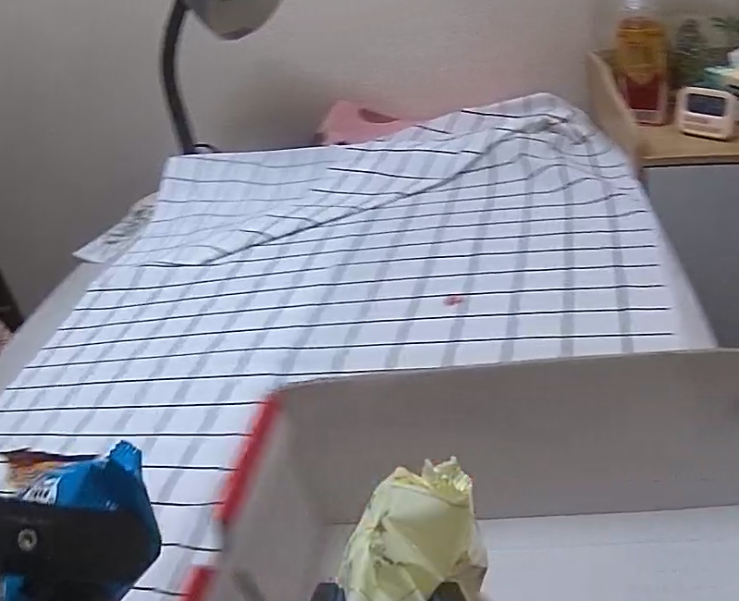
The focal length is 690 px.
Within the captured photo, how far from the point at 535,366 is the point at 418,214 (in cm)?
49.9

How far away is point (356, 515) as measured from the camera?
40.9cm

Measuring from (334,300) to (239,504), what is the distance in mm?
387

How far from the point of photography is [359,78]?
112.7cm

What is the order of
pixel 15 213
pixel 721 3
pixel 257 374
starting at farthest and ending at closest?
pixel 15 213
pixel 721 3
pixel 257 374

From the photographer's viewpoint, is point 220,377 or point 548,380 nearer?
point 548,380

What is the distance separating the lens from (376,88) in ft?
3.713

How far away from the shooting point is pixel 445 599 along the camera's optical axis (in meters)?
0.114

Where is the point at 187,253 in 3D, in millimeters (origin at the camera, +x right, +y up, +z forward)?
(-230, 64, 857)

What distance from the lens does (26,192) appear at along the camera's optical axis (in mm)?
1311

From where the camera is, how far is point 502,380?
0.345 metres

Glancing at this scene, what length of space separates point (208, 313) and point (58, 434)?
205mm

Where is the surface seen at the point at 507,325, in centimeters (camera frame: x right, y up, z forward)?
(11.5, -2.0, 57.1)

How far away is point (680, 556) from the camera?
33.3 cm

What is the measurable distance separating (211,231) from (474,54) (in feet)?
1.683

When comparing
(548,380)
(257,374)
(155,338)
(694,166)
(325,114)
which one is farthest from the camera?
(325,114)

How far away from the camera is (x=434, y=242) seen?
0.744m

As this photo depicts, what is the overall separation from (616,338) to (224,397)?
329mm

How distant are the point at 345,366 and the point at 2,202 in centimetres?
111.5

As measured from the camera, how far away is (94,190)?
4.235 feet

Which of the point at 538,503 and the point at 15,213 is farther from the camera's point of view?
the point at 15,213

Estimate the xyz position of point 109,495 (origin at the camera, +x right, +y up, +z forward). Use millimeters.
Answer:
(-66, -47, 160)

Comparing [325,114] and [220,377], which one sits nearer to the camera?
[220,377]
